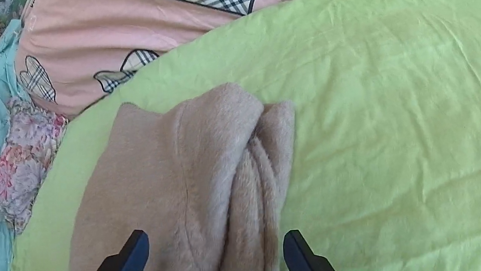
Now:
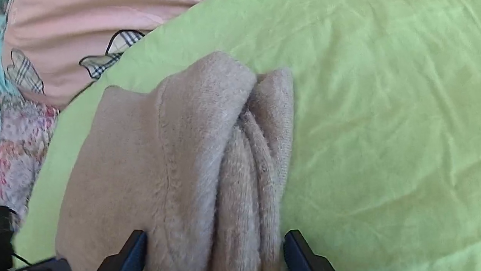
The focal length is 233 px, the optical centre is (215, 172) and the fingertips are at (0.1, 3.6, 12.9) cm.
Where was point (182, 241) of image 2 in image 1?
[200, 240]
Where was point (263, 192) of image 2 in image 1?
[267, 205]
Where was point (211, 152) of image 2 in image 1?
[225, 170]
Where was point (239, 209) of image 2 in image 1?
[247, 215]
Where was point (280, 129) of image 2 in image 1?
[282, 153]
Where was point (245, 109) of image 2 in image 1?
[253, 135]
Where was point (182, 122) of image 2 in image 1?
[200, 145]
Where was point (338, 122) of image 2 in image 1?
[330, 149]
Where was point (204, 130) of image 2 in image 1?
[220, 153]
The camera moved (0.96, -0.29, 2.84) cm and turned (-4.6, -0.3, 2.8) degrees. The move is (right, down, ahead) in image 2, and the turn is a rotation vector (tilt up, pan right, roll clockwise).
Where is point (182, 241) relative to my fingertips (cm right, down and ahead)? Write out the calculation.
Match in image 1: (200, 240)
Lens distortion: small
Without the rotation = (200, 240) rotated by (4.6, 0.3, -2.8) degrees = (204, 221)
Shift in x = 204 - 182 = 22 px
Pixels from centre = 204 - 215 = -11 px
Depth = (focal length · move right - pixels from centre · move ahead) / shift = (233 · 0.96 - (-11) · 2.84) / 22 = (223.68 - (-31.24)) / 22 = 254.92 / 22 = 11.6 cm
Right of the camera ≈ -1.7 cm
Down from the camera ≈ 3.6 cm
From the fingertips = (right, down, depth) - fingertips = (-1.7, 3.6, 11.6) - (0.1, 3.6, 12.9) = (-1.8, 0.0, -1.3) cm
Between the fingers? yes
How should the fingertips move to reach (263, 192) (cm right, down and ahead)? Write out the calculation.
Match in image 1: (267, 205)
Lens distortion: small
Without the rotation = (267, 205) rotated by (4.6, 0.3, -2.8) degrees = (269, 184)
Shift in y = 184 - 192 = -8 px, too small to triangulate
Estimated depth ≈ 11.7 cm
Right of the camera = (x - centre x) · depth / focal length = (263 - 215) · 11.7 / 233 = 2.4 cm
Down from the camera = (y - centre y) · depth / focal length = (192 - 172) · 11.7 / 233 = 1.0 cm
From the fingertips = (right, down, depth) - fingertips = (2.4, 1.0, 11.7) - (0.1, 3.6, 12.9) = (2.3, -2.6, -1.2) cm
Between the fingers? no
